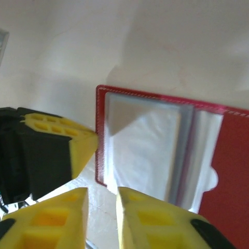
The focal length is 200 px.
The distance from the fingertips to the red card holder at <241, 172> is 9.0 centimetres.
